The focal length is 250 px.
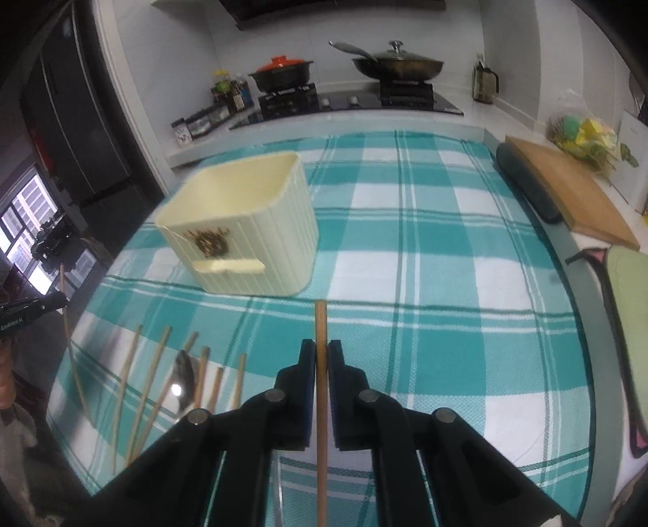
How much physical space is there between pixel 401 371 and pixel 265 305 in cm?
16.8

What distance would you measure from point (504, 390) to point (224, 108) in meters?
1.216

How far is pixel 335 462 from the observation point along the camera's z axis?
171mm

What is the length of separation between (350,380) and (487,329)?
0.698 ft

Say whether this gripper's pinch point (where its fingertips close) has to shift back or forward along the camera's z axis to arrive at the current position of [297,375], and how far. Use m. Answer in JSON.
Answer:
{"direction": "back", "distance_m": 0.042}

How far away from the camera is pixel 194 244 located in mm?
236

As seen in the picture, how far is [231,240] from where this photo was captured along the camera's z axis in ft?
0.735

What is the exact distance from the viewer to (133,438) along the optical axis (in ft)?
0.626

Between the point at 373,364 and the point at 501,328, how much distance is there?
0.148 meters

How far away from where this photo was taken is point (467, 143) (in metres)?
0.482

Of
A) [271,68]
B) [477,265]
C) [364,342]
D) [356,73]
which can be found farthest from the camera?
[356,73]

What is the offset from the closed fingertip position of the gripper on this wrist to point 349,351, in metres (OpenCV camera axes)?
(0.028, 0.033, 0.108)

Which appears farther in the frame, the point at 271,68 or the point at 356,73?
the point at 356,73

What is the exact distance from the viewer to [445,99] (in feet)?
2.048

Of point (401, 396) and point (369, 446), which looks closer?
point (369, 446)

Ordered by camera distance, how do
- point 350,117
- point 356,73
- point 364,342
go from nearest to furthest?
point 364,342 < point 350,117 < point 356,73

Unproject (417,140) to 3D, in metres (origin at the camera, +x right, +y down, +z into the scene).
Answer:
(0.242, -0.346, 0.510)

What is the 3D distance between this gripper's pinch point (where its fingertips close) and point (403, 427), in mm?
75

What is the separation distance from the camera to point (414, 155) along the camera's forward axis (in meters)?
0.464

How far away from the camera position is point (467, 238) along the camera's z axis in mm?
296

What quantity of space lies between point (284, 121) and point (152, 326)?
630 millimetres

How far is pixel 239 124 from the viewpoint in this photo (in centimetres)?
70.2

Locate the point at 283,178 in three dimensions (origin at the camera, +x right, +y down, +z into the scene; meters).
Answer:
(-0.044, -0.126, 0.288)

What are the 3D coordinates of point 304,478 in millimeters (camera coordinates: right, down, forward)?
(-13, 170, 165)

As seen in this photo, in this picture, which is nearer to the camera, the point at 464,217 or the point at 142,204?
the point at 464,217

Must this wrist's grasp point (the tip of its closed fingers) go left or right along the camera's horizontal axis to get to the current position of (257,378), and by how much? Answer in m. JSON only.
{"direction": "left", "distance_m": 0.064}

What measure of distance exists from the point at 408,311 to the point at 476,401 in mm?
120
